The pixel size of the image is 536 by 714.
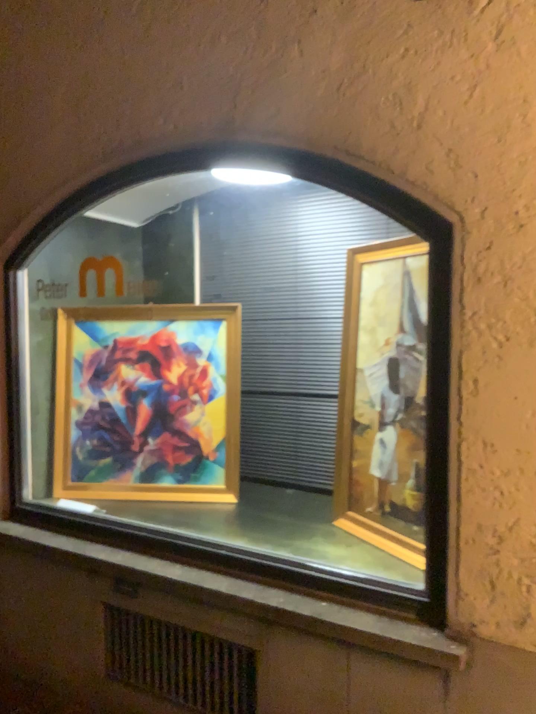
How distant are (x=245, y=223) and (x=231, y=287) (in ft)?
1.10

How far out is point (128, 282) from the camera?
3268 millimetres

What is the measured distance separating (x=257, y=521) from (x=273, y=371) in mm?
851

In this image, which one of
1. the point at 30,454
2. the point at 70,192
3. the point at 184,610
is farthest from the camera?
the point at 30,454

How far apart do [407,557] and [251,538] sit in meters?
0.54

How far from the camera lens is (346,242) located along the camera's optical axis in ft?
9.02

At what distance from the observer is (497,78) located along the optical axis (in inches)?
60.2

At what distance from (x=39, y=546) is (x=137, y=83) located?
6.01 feet

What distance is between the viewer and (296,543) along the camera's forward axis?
7.00 feet

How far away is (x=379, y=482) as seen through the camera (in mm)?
2275

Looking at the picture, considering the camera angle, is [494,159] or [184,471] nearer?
[494,159]

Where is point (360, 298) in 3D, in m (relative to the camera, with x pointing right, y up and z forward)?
(0.37, 0.20, 2.38)

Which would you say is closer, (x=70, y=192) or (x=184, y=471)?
(x=70, y=192)

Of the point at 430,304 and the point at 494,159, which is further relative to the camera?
the point at 430,304

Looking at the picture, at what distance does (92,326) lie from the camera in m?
2.85

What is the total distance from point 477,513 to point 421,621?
1.25 ft

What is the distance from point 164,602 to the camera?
7.05 feet

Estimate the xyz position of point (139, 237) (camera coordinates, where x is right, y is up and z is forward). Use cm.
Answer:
(-71, 62, 335)

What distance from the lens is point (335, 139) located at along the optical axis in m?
1.77

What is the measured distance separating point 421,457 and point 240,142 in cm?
119

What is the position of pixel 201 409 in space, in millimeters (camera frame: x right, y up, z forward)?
(-306, -283, 2803)

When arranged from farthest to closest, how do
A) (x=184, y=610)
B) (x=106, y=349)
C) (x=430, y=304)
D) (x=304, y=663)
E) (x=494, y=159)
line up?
1. (x=106, y=349)
2. (x=184, y=610)
3. (x=304, y=663)
4. (x=430, y=304)
5. (x=494, y=159)

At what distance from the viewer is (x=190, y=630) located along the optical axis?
6.97 feet
